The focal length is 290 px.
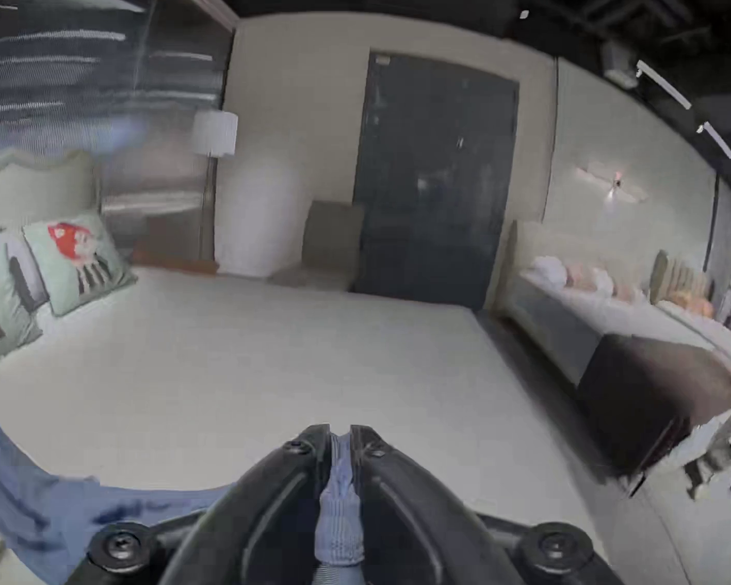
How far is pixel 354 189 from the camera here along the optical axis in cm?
254.2

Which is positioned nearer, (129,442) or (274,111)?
(129,442)

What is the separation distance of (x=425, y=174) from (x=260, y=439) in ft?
8.352

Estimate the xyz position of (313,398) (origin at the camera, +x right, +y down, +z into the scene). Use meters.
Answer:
(-0.106, 0.219, 0.574)

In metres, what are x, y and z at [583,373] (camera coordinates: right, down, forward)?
(1.251, 0.444, 1.343)

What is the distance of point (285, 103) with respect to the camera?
2276 mm

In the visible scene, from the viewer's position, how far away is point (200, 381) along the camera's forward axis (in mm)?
549

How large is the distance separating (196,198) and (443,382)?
255.3 cm

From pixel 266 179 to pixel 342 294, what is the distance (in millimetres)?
1851

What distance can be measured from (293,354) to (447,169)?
236.2cm

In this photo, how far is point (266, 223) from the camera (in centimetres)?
259.4

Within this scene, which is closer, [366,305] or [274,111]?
[366,305]

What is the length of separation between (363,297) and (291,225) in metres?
1.700

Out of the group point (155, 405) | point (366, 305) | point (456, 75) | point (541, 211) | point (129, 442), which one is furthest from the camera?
point (541, 211)

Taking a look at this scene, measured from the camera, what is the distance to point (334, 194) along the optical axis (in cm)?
255.2

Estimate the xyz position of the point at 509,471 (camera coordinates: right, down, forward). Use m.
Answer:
(0.269, 0.322, 0.432)

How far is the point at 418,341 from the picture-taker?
0.879 meters

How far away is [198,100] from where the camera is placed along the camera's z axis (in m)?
1.925

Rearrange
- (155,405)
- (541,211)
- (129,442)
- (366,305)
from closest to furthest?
(129,442) < (155,405) < (366,305) < (541,211)

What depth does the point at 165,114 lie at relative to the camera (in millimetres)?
1583

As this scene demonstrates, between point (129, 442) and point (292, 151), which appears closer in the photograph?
point (129, 442)

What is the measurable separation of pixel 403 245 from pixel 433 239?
0.290 m

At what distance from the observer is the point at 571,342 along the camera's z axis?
1.533 metres
